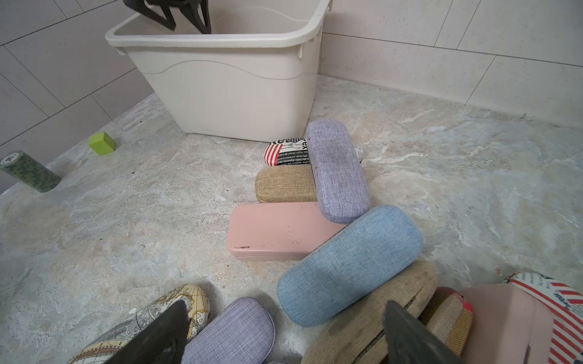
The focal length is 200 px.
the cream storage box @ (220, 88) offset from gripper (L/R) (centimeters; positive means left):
9.8
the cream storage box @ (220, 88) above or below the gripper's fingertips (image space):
above
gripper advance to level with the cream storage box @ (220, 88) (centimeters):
28.6
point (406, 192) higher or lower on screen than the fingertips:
higher
